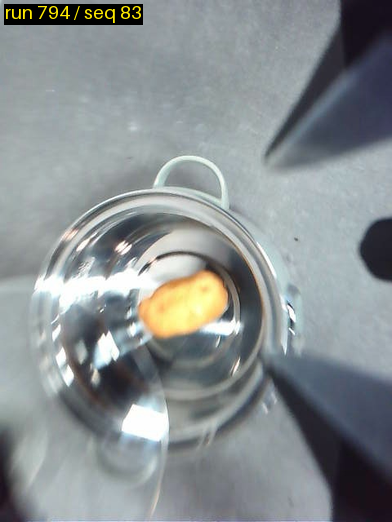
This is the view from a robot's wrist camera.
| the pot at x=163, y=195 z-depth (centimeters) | 32.6 |
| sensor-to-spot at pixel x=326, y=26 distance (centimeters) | 42.2 |
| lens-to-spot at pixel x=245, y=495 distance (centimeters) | 43.3 |
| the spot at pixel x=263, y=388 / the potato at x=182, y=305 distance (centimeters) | 10.2 |
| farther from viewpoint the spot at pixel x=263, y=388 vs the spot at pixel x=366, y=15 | spot at pixel x=263, y=388 |
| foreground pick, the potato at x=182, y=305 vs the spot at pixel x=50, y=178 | potato at x=182, y=305 |
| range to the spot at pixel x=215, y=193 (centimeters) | 45.0 |
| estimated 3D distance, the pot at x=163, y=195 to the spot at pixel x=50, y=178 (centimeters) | 25.7 |
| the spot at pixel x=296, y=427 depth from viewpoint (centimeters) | 42.2 |
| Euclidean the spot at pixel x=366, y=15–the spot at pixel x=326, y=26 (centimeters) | 43.9 |
